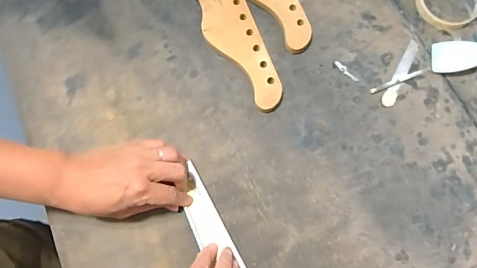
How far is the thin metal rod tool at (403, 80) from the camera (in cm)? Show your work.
Edge pixels: (369, 91), (430, 68)
Real span across the view ≈ 8.5 cm
Span in pixels = √((430 − 369)² + (91 − 68)²) = 65 px
Focal length ≈ 380 px
Distance = focal length × real span ÷ span in pixels = 380 × 8.5 ÷ 65 = 49.7 cm
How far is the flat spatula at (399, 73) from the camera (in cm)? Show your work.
Edge pixels: (416, 42), (385, 106)
Real span across the view ≈ 9.4 cm
Span in pixels = √((416 − 385)² + (106 − 42)²) = 71 px
Distance = focal length × real span ÷ span in pixels = 380 × 9.4 ÷ 71 = 50.3 cm
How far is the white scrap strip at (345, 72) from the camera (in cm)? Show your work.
Edge pixels: (334, 61), (357, 81)
Real span across the view ≈ 4.2 cm
Span in pixels = √((357 − 334)² + (81 − 61)²) = 30 px
Distance = focal length × real span ÷ span in pixels = 380 × 4.2 ÷ 30 = 53.2 cm
